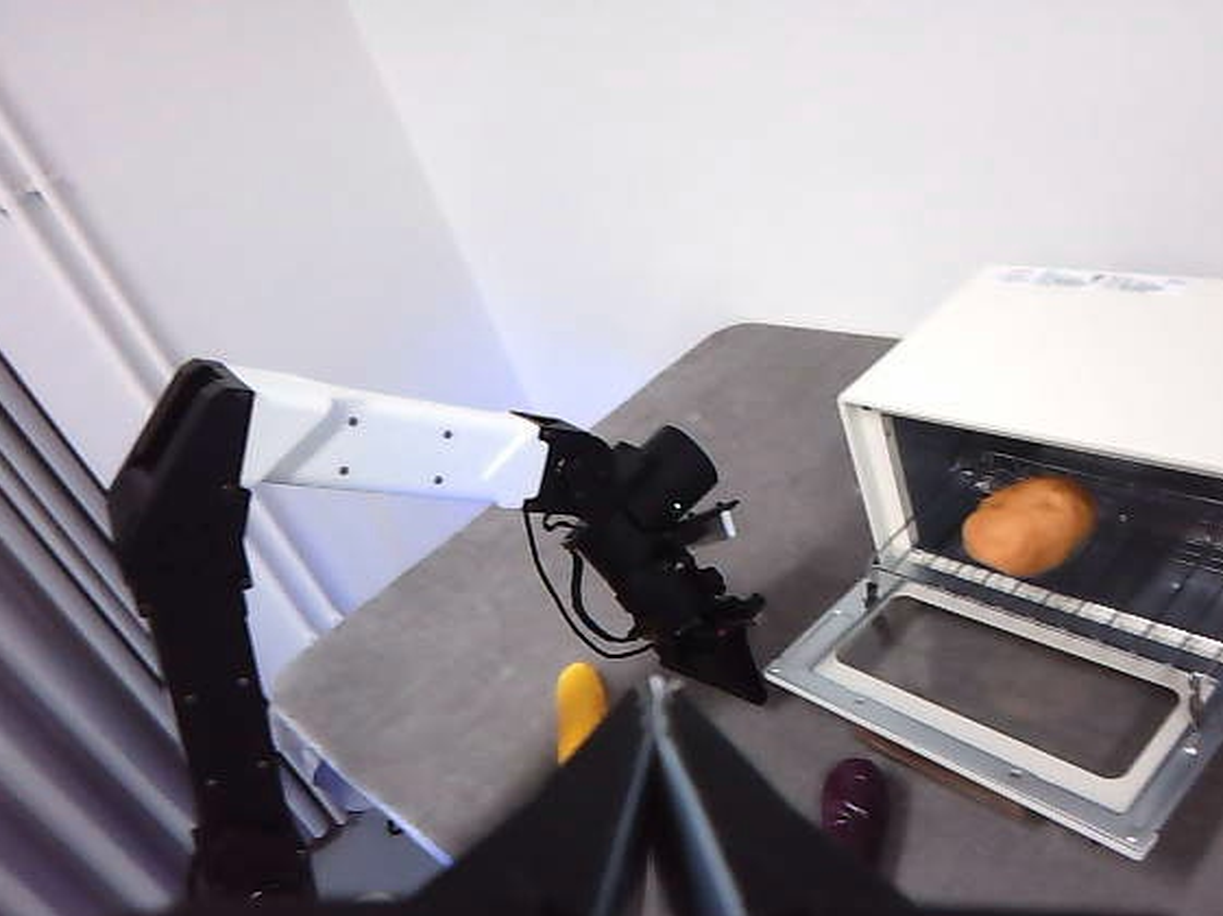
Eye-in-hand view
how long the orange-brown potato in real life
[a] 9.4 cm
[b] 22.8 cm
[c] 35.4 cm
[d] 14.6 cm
a
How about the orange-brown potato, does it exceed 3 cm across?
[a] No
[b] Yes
b
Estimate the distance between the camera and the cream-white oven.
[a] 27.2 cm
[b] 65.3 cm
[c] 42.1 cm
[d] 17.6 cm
b
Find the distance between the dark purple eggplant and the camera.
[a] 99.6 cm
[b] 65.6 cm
b
